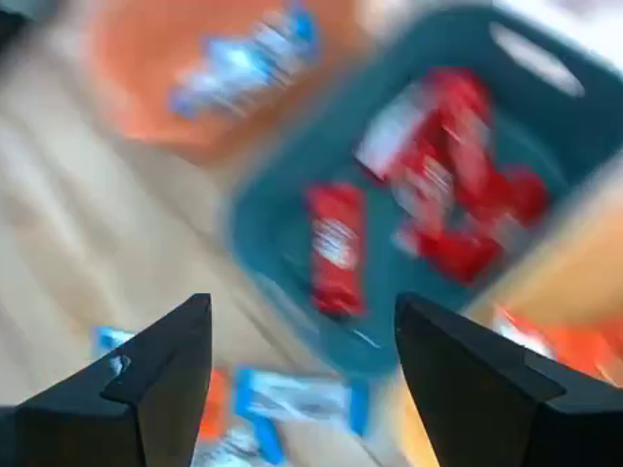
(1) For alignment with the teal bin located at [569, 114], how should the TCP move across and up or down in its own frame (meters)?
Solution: The gripper should go 0.157 m right and 0.037 m up.
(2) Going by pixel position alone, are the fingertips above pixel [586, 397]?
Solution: Yes.
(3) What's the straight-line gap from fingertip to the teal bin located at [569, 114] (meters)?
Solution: I'd put it at 0.228 m.
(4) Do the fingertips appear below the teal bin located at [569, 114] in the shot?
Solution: Yes.
